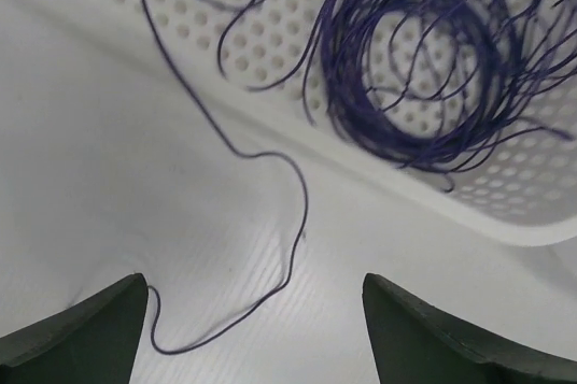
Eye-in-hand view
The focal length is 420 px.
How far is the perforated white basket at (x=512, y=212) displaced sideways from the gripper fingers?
right 140 mm
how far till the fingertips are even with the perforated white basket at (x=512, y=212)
66 mm
